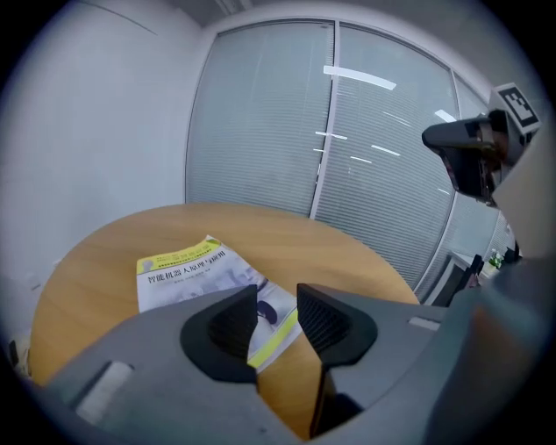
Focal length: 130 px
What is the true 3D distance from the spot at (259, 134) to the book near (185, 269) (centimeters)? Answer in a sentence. The vector from the spot at (259, 134) to the book near (185, 269) has a length of 89.0 centimeters.
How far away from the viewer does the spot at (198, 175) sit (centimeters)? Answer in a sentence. The spot at (198, 175) lies at roughly 96.5 centimeters from the camera.
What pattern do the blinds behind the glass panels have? Thin horizontal lines
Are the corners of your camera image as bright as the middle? No, the corners are darkened by a rounded black vignette.
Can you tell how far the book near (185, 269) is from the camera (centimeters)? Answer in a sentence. The scene depth at the book near (185, 269) is 20.9 centimeters.
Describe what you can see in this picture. A white and yellow book with Chinese text on its cover lies on a round wooden table in front of your gripper, with glass panels and closed blinds behind it and another gripper-like device at the right.
